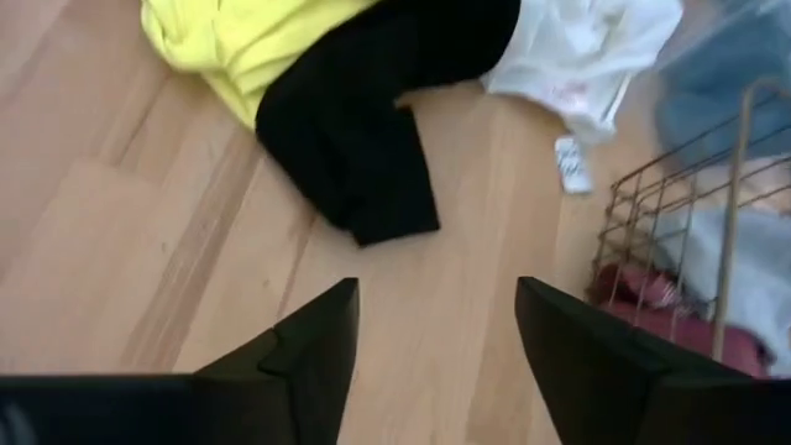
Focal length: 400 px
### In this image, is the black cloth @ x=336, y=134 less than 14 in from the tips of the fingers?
yes

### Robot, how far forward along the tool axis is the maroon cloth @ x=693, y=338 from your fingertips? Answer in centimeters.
roughly 12.1 cm

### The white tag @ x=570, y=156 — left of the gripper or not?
no

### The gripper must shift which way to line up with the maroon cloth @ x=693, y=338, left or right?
right

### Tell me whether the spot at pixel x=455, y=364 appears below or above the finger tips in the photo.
below

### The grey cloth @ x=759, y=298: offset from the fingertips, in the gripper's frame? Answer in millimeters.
right by 219 mm, down by 76 mm, forward by 123 mm

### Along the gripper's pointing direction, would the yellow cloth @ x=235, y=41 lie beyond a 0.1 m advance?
yes

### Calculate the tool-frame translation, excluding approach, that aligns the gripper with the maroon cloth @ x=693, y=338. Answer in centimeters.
right by 18.4 cm, down by 10.5 cm

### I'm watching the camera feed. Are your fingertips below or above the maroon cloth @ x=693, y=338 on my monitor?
above

